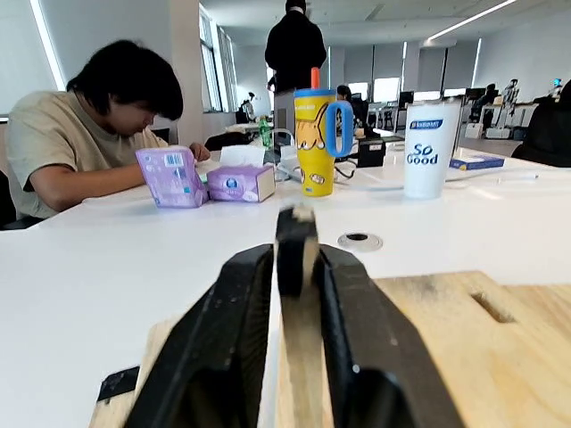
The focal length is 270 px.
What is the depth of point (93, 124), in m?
0.804
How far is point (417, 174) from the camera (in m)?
0.505
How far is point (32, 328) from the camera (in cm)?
24.6
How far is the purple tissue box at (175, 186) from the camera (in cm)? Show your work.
Real size ≈ 11.9 cm
Opposite edges: (161, 148), (184, 207)
Size in the image = √((184 − 161)² + (207 − 148)²) = 63 px
Depth = focal length × real size ÷ size in the image = 270 × 11.9 ÷ 63 = 51.0 cm
